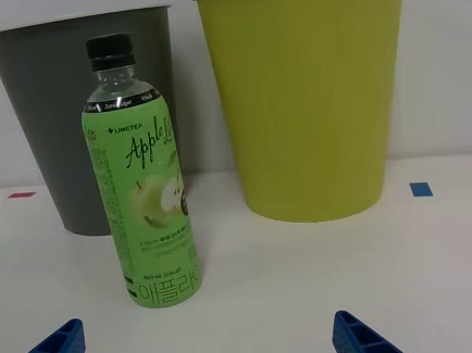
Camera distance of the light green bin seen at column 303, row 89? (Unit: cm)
37.8 cm
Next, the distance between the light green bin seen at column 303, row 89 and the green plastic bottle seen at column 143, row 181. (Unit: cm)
17.5 cm
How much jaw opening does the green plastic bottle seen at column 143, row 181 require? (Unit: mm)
62 mm
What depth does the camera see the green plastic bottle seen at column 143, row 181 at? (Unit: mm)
300 mm
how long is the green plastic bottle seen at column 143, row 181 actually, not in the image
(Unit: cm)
20.7 cm
